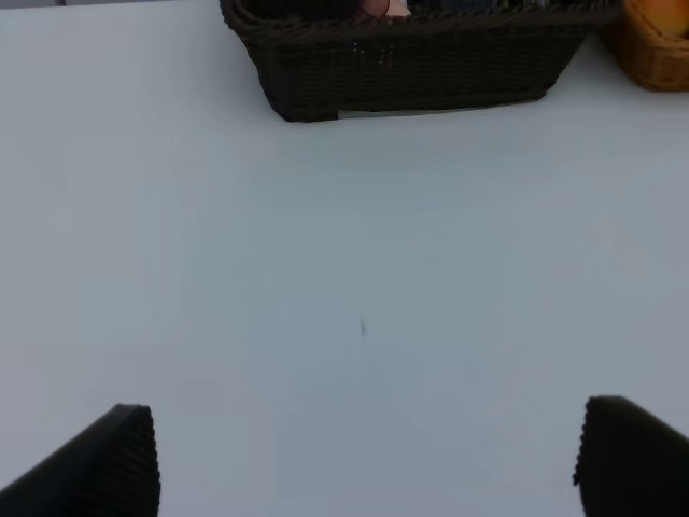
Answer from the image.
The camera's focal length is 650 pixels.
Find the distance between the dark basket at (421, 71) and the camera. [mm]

The depth is 470mm.

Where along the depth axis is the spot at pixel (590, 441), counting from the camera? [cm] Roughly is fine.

I'd estimate 12cm.

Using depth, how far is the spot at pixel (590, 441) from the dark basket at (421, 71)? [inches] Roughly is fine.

About 15in, straight-line.

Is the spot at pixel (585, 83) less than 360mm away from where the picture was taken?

No

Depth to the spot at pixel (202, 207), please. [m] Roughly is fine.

Around 0.46m.

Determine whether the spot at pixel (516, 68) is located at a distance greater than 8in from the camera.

Yes

